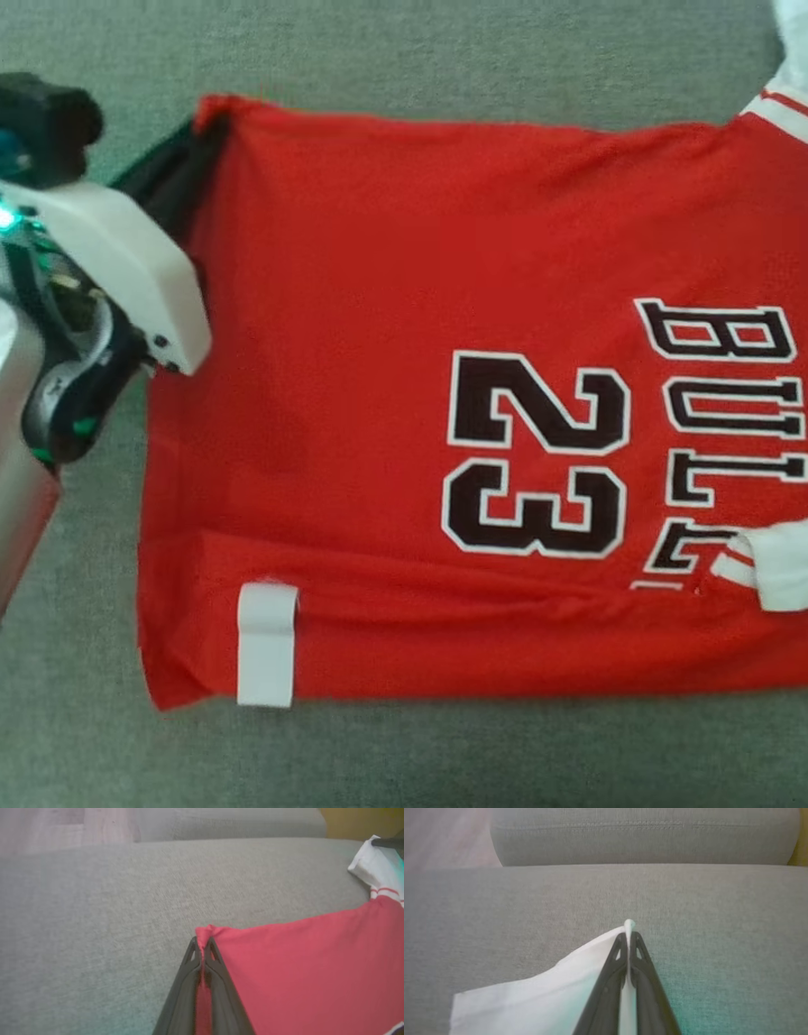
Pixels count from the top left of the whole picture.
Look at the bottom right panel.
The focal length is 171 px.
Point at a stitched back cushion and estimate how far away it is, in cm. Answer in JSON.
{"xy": [643, 826], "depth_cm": 24.8}
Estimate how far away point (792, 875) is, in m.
0.169
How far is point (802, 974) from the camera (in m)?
0.117
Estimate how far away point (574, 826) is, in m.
0.260
